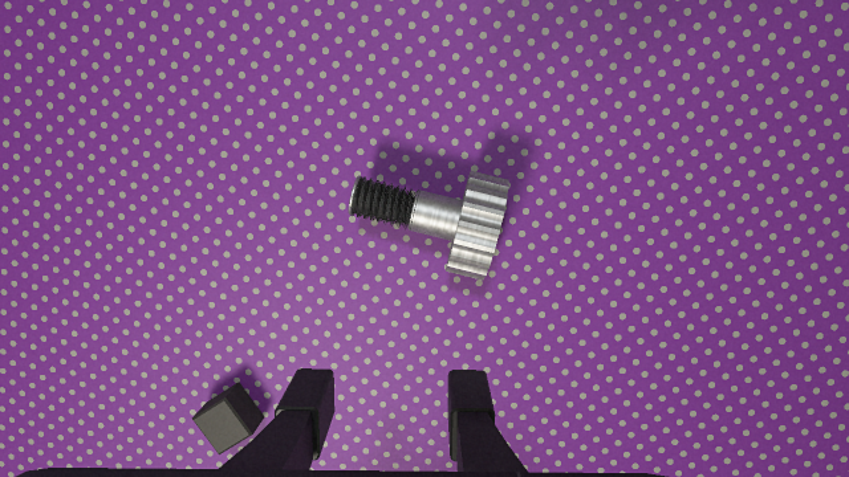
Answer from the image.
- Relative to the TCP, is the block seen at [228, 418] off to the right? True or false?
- false
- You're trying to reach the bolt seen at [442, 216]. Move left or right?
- right
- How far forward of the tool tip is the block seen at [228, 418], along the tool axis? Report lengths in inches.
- around 5.7 inches
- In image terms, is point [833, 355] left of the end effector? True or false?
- false
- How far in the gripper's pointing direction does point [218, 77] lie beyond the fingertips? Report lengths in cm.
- around 16.8 centimeters
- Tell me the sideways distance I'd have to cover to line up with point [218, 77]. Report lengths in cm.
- left: 9.5 centimeters
